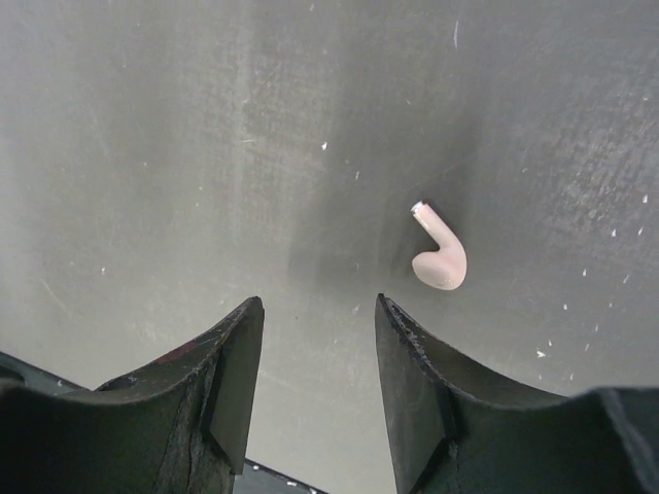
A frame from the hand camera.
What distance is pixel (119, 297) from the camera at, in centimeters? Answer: 21.5 cm
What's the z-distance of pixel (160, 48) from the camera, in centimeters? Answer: 14.9 cm
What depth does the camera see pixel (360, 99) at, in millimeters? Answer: 134 mm
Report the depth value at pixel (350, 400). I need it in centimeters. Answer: 19.2 cm
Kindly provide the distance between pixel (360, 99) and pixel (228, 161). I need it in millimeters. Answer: 59 mm
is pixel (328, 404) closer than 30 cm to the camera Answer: yep
